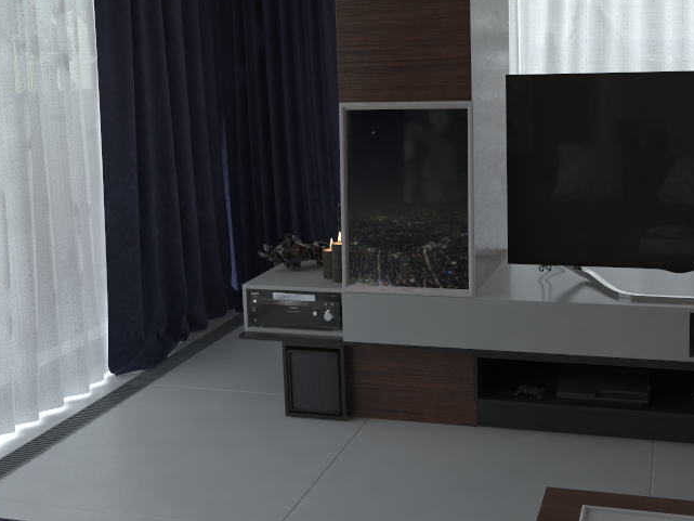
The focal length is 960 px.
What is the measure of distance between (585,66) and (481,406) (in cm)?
198

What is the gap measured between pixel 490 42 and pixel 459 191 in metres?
0.66

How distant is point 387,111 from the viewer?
11.2 feet

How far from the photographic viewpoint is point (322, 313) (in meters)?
3.69

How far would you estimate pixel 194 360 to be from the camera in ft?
14.8

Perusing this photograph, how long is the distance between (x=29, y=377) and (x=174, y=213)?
117 centimetres

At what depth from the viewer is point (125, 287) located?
436cm

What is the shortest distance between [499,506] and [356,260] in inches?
41.4

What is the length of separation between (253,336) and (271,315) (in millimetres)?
103

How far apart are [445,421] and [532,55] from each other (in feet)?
6.64

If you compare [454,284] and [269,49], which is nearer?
[454,284]

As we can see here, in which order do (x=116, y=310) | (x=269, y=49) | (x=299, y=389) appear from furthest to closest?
(x=269, y=49) → (x=116, y=310) → (x=299, y=389)

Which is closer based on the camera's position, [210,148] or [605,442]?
[605,442]

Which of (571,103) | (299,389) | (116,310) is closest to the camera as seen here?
(571,103)

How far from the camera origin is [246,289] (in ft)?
12.4

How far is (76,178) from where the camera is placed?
393 centimetres

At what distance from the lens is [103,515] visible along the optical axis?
3.05 m

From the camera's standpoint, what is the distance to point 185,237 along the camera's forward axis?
15.9 feet

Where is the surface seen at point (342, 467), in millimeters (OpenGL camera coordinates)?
(-12, -695, -3292)

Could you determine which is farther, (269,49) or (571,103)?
(269,49)

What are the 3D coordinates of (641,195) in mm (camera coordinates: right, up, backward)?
(1048, 230, -3342)

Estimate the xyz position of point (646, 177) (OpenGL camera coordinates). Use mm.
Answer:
(1063, 294, -3322)

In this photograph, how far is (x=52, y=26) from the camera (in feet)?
12.4
